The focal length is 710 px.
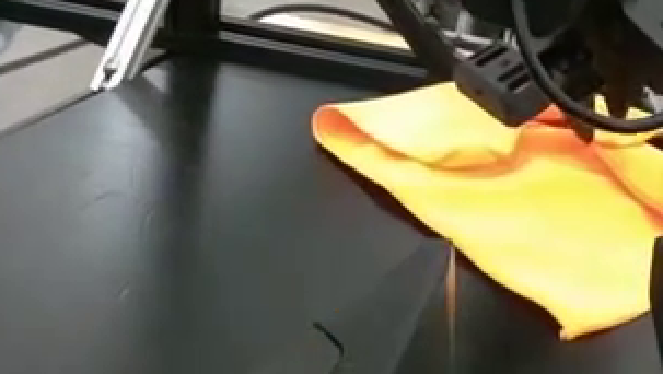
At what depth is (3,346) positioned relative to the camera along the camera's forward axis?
288 mm

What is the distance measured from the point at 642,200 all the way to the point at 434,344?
382 millimetres

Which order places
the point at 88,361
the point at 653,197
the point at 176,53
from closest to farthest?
1. the point at 88,361
2. the point at 653,197
3. the point at 176,53

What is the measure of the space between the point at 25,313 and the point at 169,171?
132mm

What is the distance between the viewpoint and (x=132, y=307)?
0.312 m

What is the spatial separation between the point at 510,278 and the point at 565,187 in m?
0.119

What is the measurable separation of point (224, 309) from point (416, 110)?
0.231m

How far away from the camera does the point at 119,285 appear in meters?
0.325

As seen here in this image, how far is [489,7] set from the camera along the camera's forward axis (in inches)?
12.04

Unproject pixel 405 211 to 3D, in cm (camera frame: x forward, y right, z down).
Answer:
(40.2, 4.3, 1.4)

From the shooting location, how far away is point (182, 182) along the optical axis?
1.347ft

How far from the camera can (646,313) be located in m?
0.326

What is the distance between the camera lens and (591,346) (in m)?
0.303

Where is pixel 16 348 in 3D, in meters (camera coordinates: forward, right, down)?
(0.287, -0.110, 0.058)

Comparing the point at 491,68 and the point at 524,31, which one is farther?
the point at 491,68

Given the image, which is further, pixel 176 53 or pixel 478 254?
pixel 176 53

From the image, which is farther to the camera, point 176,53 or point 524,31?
point 176,53

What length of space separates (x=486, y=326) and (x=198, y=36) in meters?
0.392

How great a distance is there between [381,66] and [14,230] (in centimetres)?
31.7

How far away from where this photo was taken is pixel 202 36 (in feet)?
2.003

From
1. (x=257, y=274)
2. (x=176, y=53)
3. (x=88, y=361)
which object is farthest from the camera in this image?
(x=176, y=53)

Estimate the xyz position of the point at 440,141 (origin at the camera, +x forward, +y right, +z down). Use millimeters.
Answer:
(454, 71, -30)

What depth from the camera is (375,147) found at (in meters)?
0.458
